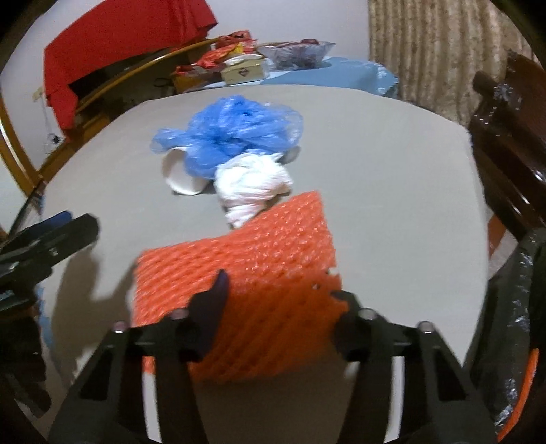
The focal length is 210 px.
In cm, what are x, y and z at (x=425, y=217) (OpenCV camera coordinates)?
(12.5, -0.5, 14.0)

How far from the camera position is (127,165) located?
291mm

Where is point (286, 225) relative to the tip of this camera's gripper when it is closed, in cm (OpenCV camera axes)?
(0.6, -3.6, 0.4)

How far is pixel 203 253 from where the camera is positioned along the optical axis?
13.1cm

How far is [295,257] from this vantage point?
11.8 cm

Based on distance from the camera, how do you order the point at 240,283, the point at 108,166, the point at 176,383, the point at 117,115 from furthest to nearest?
the point at 117,115 → the point at 108,166 → the point at 240,283 → the point at 176,383

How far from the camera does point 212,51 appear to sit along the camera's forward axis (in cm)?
57.0

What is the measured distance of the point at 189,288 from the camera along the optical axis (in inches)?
4.50

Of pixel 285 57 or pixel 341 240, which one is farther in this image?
pixel 285 57

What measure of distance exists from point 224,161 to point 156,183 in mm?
118

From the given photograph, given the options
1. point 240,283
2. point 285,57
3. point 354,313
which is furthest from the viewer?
point 285,57

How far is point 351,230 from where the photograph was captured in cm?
14.5

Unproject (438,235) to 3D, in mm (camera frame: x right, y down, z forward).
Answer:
(130, 9, 129)

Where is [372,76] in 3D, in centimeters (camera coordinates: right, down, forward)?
(34.4, -51.7, 53.6)

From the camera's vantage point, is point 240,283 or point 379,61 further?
point 379,61

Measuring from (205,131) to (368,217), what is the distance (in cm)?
15.7

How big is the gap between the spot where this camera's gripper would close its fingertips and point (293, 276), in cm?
2.2

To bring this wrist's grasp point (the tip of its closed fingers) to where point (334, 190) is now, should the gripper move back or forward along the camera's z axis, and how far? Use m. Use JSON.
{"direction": "forward", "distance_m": 0.043}

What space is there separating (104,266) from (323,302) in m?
0.208

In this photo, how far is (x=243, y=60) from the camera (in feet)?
1.454

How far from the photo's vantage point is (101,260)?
0.165 meters

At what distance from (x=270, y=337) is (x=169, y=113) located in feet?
1.799

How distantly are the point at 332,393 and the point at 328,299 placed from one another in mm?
56

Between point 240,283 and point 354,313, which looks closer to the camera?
point 354,313

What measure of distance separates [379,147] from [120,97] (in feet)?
5.711

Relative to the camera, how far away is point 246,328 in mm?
98

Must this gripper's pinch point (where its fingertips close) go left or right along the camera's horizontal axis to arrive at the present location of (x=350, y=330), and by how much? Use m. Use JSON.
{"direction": "right", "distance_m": 0.031}
